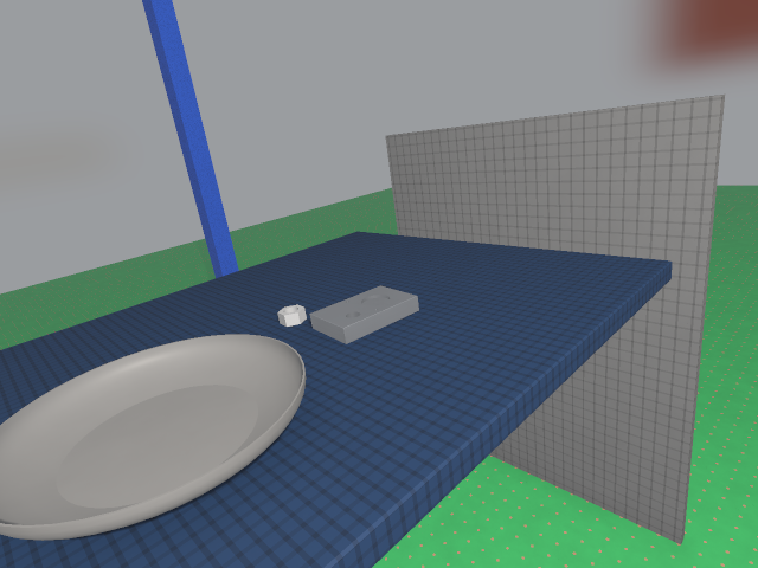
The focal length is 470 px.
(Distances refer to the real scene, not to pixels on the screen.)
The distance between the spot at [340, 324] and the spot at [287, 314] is 0.10 m.
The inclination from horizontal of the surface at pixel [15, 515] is 25 deg.
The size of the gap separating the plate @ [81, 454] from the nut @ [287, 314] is 0.10 m.
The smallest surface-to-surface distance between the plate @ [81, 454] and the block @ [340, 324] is 0.08 m.
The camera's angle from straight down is 71 deg.
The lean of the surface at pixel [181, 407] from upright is 90 deg.
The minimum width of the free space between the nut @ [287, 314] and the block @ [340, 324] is 0.03 m.
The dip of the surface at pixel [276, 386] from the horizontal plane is 21 deg.
